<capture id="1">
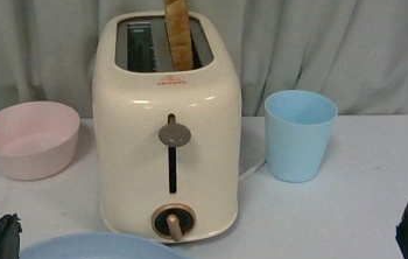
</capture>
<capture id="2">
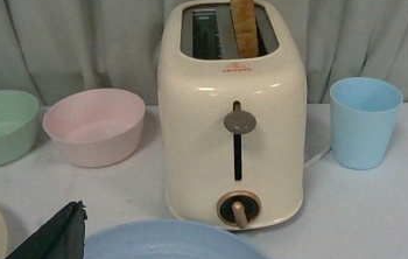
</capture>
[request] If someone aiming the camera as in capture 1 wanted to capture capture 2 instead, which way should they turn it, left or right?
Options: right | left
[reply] left
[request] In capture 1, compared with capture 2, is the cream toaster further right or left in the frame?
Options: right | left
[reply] left
